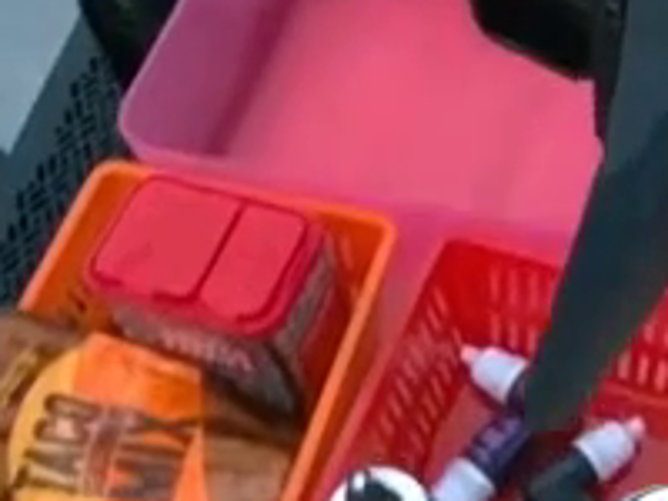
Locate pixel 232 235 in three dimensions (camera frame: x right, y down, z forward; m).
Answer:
(-0.029, -0.004, 0.350)

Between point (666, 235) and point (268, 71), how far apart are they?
0.340 meters

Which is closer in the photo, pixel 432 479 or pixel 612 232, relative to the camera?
pixel 612 232

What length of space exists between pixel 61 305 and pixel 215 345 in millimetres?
65

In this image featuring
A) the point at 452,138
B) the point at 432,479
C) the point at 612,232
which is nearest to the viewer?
the point at 612,232

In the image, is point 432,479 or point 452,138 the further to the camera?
point 452,138

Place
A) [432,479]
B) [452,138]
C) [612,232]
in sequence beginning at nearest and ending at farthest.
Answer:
[612,232] → [432,479] → [452,138]

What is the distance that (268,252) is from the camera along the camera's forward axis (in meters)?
0.344

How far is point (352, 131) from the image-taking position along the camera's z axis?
0.467 m

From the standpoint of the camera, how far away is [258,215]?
1.157 feet

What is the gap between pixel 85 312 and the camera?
39.1 cm

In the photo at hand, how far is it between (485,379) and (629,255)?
234 mm

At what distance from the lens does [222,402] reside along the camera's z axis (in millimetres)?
367

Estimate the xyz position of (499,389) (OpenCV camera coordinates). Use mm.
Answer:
(58, 49, 376)

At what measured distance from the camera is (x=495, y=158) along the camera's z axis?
0.448 meters

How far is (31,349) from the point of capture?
0.375 metres

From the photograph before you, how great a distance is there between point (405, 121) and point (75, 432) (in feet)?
0.611

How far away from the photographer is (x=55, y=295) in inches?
15.28

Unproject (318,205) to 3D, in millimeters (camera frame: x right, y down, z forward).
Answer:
(-3, -15, 378)

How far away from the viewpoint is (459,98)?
0.467 m

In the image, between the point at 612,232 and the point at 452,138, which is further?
the point at 452,138
